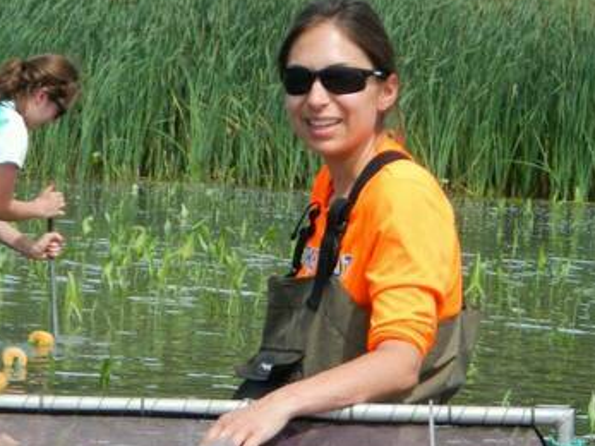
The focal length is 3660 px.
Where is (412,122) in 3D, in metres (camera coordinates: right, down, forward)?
(0.94, -0.82, 29.84)

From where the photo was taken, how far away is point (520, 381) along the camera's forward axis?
15.6 m

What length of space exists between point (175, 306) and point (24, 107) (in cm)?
238

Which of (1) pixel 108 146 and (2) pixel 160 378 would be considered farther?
(1) pixel 108 146

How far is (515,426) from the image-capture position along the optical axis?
7.00 metres

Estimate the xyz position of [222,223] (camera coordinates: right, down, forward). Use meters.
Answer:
(-0.50, 0.01, 24.47)

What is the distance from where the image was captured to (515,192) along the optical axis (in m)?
31.5

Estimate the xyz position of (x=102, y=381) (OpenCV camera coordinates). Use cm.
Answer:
(-75, 61, 1409)

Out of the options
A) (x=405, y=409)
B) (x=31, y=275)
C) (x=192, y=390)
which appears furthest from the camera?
(x=31, y=275)

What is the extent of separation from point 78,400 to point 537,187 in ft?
82.0

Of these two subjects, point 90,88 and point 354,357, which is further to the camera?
point 90,88

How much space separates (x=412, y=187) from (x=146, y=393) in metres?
7.49

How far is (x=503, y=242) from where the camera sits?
24.9m

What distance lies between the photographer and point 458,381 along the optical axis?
7216 millimetres

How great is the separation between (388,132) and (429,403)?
0.63 m

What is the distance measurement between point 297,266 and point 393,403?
0.46 meters

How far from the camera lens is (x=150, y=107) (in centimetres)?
2906

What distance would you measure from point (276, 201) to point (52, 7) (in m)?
2.64

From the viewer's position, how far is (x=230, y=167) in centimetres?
2970

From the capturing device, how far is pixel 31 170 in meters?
27.6

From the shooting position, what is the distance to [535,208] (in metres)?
29.6

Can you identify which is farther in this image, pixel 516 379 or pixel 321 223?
pixel 516 379

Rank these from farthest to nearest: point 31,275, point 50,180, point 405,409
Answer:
point 50,180
point 31,275
point 405,409
